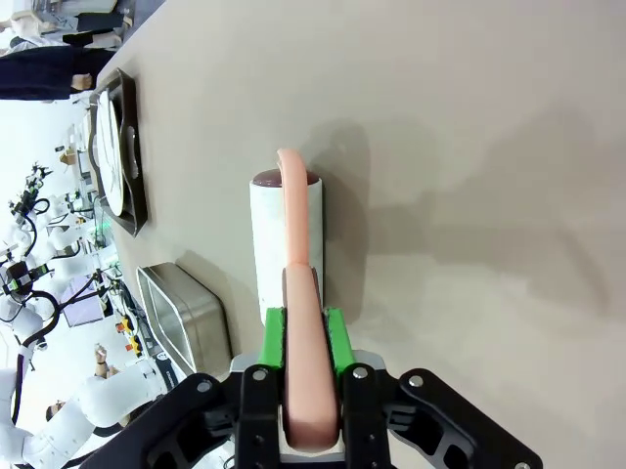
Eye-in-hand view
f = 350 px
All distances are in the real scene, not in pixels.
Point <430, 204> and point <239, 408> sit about 5 inches from each other.
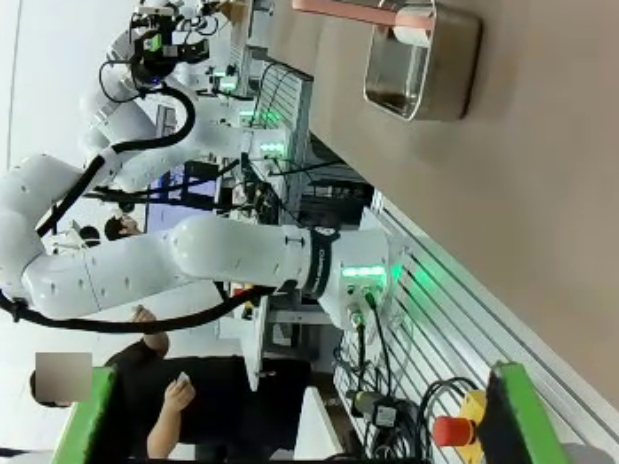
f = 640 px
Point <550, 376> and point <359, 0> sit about 26 inches from each other.
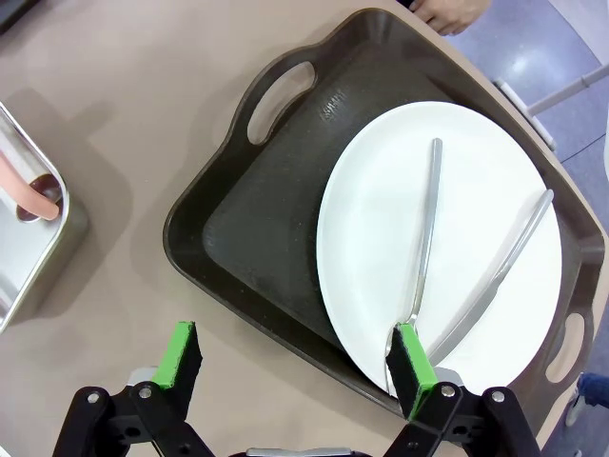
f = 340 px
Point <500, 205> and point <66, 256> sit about 14 inches from each other.
